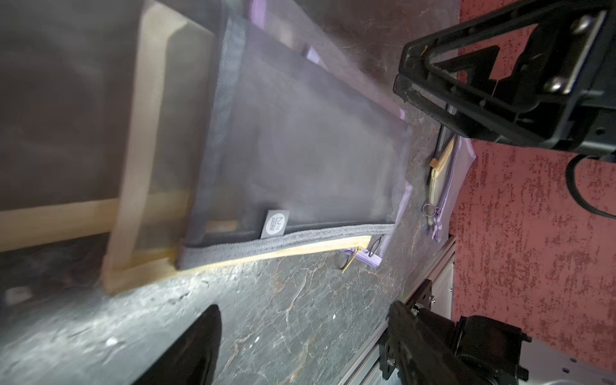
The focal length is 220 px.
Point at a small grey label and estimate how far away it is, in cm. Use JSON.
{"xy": [274, 224], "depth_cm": 16.3}
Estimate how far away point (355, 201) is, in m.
0.238
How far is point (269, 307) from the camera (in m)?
0.180
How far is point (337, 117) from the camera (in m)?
0.188
